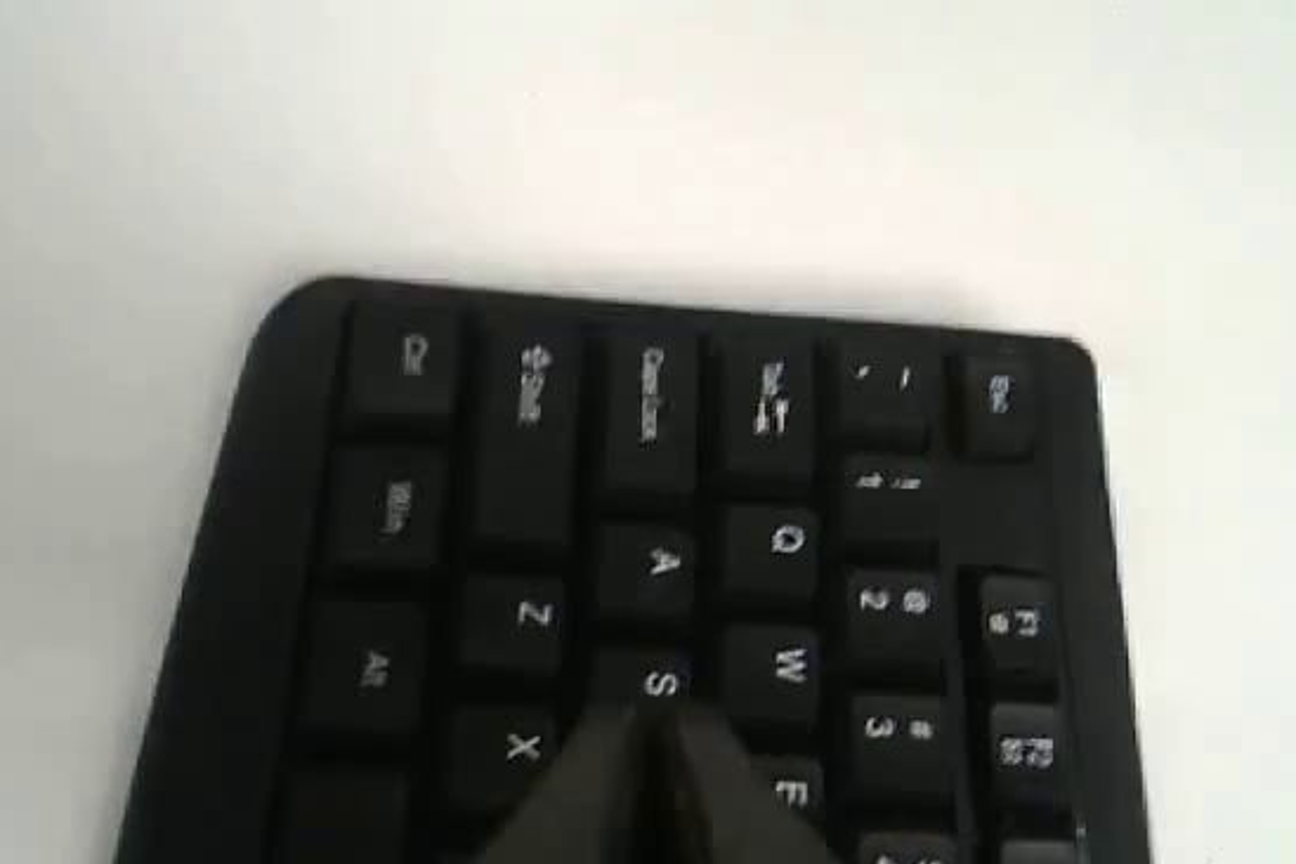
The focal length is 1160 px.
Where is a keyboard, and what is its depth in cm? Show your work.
Position in the image: (504, 511)
Endpoints: (155, 707), (1123, 648)
Span in pixels = sqrt((1123 - 155)**2 + (707 - 648)**2) = 970 px
Real span ~ 14.3 cm
Distance = focal length * real span / span in pixels = 1160 * 14.3 / 970 = 17.1 cm
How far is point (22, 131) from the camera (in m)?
0.201
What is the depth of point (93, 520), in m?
0.180
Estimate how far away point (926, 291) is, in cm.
21.9
